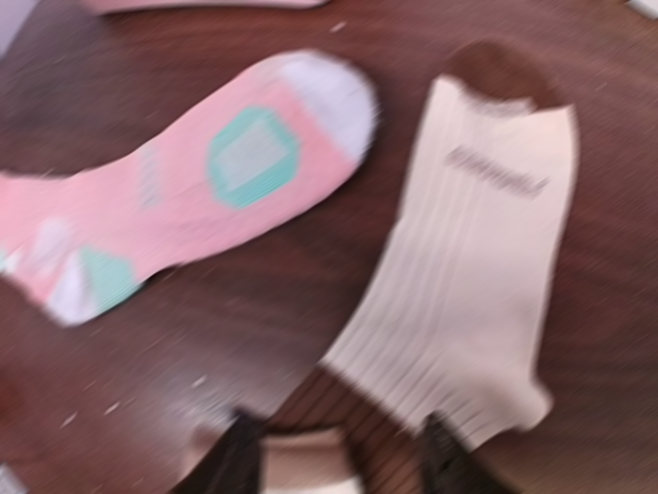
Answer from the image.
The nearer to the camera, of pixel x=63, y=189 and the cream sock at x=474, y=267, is the cream sock at x=474, y=267.
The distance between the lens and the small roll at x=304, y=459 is 129 millimetres.
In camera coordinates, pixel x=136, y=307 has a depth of 173 millimetres.
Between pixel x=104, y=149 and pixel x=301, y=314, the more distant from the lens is pixel x=104, y=149.
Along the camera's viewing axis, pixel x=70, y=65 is 247 millimetres out.
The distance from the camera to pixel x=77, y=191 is 188 millimetres.
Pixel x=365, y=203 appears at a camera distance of 158 millimetres.
